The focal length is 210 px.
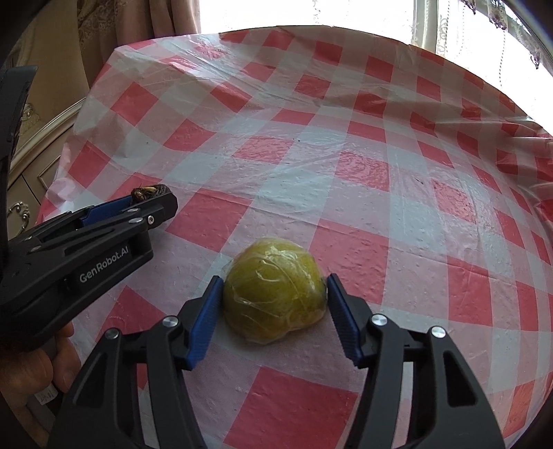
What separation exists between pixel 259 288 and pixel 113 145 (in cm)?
28.7

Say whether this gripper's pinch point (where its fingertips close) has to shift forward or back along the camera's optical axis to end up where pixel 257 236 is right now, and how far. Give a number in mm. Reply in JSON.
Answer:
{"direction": "forward", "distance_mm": 25}

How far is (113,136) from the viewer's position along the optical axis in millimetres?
214

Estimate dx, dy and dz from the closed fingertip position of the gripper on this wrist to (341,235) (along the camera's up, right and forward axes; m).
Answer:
(0.030, 0.048, 0.022)

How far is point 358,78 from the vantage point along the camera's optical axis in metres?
0.323

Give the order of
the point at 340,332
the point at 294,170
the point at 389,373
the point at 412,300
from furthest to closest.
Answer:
1. the point at 294,170
2. the point at 412,300
3. the point at 340,332
4. the point at 389,373

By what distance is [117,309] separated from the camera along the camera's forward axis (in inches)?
4.56

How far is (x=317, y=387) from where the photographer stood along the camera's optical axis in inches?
3.50

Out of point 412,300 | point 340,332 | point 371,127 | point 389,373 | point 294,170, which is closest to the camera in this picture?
point 389,373

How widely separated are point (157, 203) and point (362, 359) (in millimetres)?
144

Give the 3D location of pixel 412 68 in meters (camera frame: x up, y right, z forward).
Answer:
(0.338, 0.290, 0.284)

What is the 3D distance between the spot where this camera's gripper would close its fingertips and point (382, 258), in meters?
0.077

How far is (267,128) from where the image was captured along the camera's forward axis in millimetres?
270

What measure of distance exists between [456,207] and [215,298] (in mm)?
241

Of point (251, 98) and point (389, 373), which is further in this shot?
point (251, 98)

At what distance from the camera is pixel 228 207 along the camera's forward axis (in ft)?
0.572

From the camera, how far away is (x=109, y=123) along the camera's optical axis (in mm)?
207

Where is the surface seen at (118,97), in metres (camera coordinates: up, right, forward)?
(0.190, -0.231, 0.203)

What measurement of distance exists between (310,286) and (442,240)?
5.25 inches

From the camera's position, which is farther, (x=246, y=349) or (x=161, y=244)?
(x=161, y=244)

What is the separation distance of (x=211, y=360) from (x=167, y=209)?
0.105 m

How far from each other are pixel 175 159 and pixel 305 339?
0.781 feet

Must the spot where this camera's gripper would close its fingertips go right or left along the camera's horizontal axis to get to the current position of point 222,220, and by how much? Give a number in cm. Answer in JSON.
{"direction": "left", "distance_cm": 4.3}

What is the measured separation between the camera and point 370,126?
0.279 m

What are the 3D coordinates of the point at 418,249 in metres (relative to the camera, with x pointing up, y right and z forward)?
(-0.017, 0.111, 0.139)

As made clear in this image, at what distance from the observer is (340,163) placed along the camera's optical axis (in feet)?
0.690
